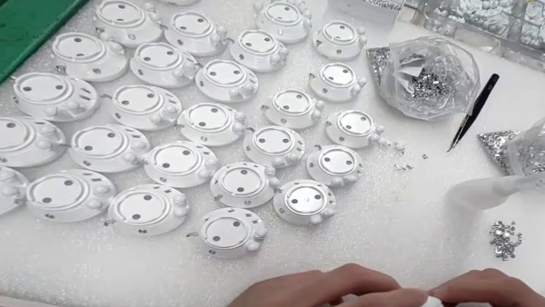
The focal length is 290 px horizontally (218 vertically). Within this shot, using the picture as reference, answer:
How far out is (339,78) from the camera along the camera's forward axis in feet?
0.81

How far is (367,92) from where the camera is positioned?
0.853 feet

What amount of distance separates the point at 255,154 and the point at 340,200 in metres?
0.07

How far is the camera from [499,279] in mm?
111

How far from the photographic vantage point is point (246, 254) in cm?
19.4

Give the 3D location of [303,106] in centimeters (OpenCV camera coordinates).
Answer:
(2.5, -4.6, 23.4)

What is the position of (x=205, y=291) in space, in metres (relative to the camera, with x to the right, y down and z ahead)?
(-0.044, 0.117, 0.186)

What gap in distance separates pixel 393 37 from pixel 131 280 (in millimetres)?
345

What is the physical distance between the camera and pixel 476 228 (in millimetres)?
191

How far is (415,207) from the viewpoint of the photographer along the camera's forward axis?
0.20 meters

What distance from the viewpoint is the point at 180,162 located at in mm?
214

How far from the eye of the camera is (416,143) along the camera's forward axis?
0.760 feet

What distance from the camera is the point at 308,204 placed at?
0.19m

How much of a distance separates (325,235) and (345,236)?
0.01 metres

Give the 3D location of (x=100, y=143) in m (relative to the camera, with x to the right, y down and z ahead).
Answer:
(-0.101, -0.004, 0.223)
